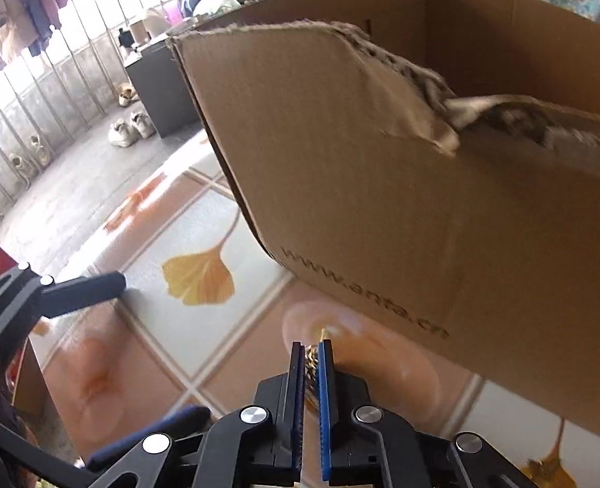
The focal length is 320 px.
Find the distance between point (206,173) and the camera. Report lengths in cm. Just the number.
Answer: 22.5
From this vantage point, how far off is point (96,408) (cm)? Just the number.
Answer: 13.1
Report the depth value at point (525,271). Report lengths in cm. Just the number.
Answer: 6.0
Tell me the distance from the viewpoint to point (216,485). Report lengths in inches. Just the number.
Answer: 1.9
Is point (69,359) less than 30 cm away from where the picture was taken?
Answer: Yes
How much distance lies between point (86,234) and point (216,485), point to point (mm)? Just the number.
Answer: 1447
